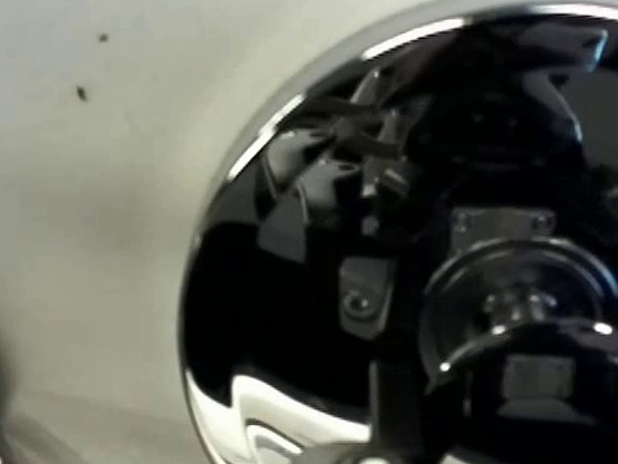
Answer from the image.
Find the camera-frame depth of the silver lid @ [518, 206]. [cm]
16.0 centimeters.
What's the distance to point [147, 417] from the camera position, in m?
0.198 meters.
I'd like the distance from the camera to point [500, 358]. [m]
0.148 meters.
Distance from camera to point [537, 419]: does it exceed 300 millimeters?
No.
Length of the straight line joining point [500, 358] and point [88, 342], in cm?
8.7 centimeters.
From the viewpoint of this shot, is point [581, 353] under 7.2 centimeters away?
No.
